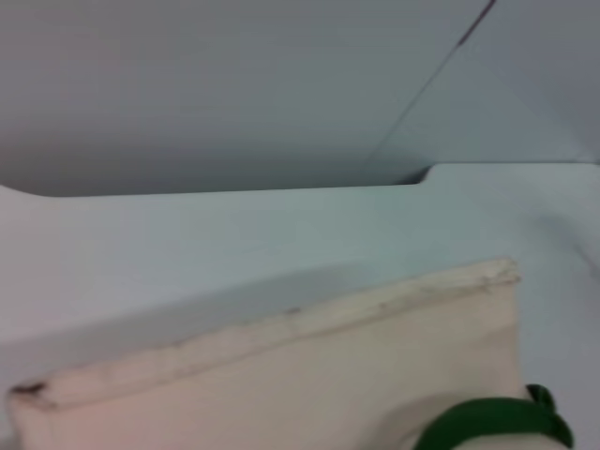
From the camera's point of view, how much farther is point (445, 20) than point (52, 324)? [centimetres] -> Something like 7.9 centimetres.
How far off is point (419, 141) from whoever took this picture? [centimetres] -> Approximately 57.4 centimetres.
How far are point (94, 357) and point (419, 141) from each other? [centimetres] -> It comes to 37.8 centimetres.
How much distance separates the camera from point (448, 79)? [centimetres] -> The depth is 48.4 centimetres.
Where along the depth axis is point (268, 117), counting from the camera? [centimetres] -> The camera is 45.5 centimetres from point (268, 117).
What distance separates point (94, 357) from the camera? [centimetres] -> Maybe 33.0 centimetres.
From the camera's point of view, is point (351, 112) more than 30 centimetres away? (yes/no) -> Yes
Could you tell me how far apart point (448, 79) and point (52, 324) really are? [centimetres] -> Close to 35.8 centimetres.
